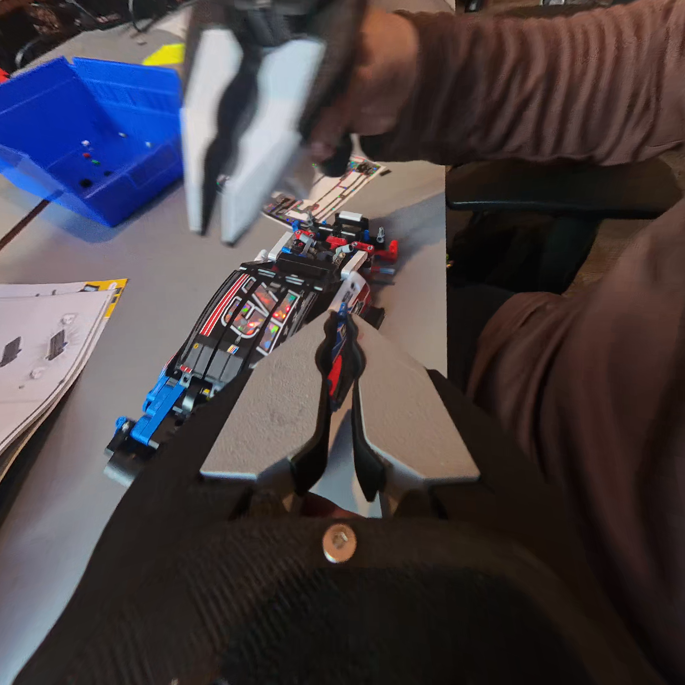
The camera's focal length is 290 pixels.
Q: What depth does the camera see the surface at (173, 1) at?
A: It's 26 in away.
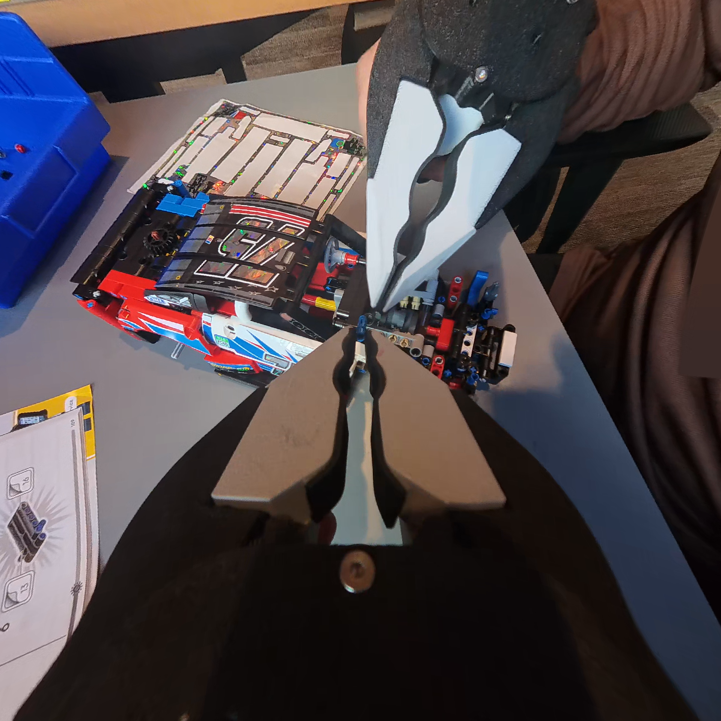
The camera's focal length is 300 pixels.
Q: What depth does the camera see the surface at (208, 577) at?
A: It's 2 in away.
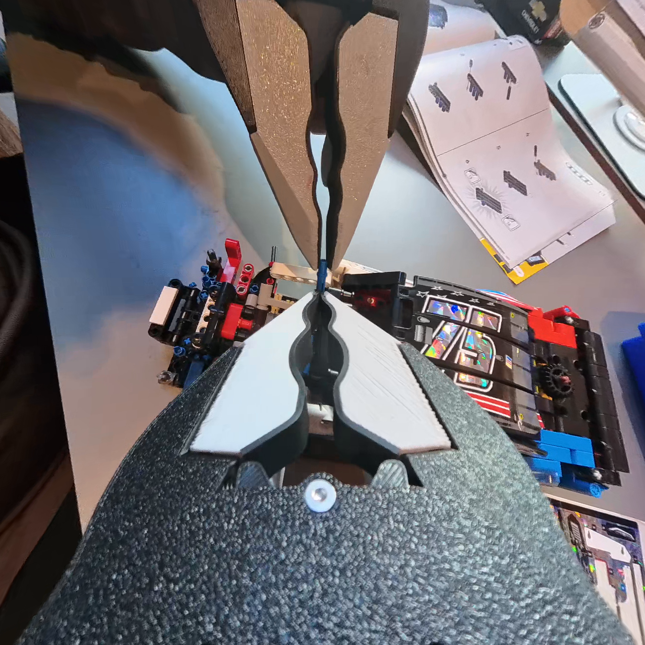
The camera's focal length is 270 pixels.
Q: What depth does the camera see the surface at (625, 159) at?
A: It's 14 in away.
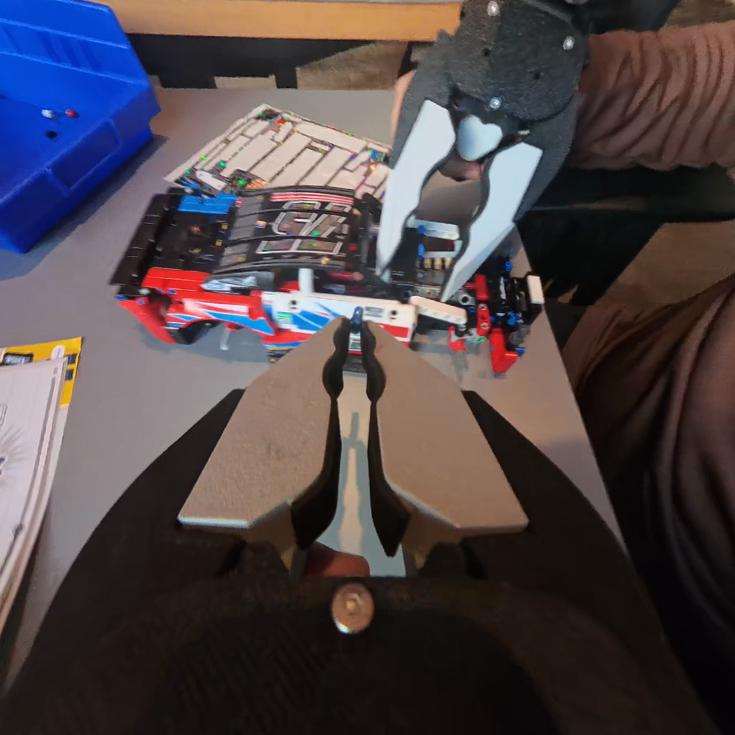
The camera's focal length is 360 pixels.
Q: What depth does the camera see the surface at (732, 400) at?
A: It's 9 in away.
